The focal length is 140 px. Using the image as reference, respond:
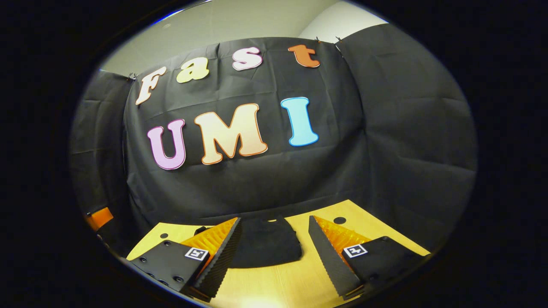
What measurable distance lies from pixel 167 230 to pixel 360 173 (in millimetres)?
1241

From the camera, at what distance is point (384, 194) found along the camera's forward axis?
0.719m

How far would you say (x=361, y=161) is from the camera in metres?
0.802

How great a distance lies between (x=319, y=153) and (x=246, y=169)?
0.409 metres

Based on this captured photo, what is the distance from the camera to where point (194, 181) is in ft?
2.309

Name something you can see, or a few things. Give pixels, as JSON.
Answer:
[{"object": "wooden table", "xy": [274, 286]}]

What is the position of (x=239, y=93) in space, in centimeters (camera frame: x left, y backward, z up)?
(17.2, -68.1, 46.6)

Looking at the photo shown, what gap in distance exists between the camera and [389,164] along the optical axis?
0.641m

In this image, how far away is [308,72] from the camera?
0.689 m

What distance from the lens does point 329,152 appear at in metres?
0.758

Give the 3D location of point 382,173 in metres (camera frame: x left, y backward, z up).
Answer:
(-0.740, -0.712, -0.049)

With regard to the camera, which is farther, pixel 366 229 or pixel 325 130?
pixel 325 130

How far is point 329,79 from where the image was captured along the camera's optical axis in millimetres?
690

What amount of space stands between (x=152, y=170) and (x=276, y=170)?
770 mm

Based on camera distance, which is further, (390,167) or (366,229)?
(390,167)

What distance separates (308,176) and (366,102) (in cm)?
68.4

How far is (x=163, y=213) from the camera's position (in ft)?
2.274
